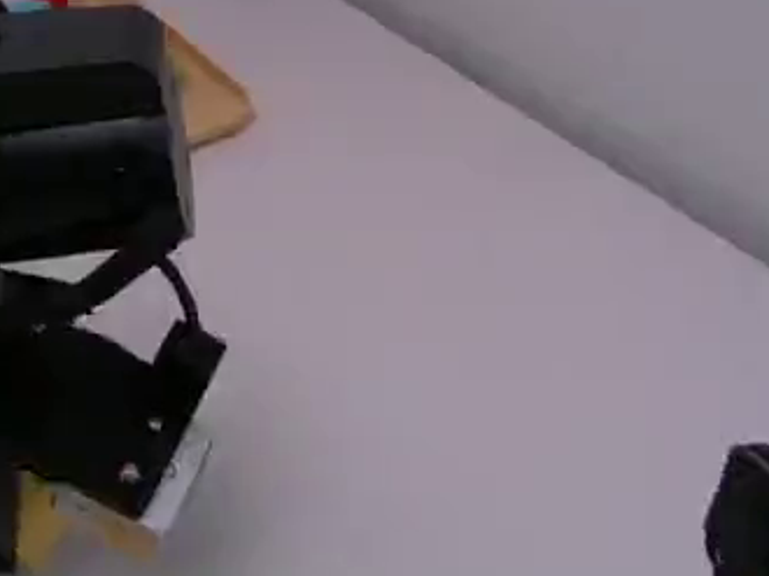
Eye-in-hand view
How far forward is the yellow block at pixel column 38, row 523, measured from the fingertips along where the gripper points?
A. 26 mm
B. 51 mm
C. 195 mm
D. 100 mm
C.
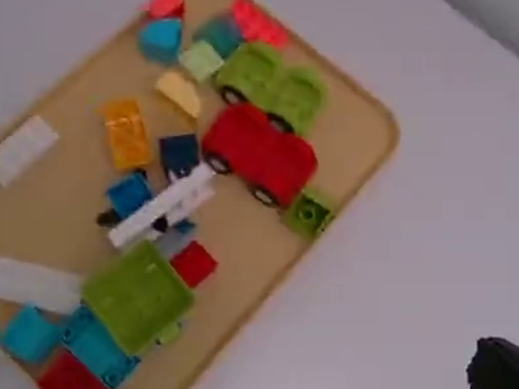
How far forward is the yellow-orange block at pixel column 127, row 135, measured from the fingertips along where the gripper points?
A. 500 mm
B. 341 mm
B.
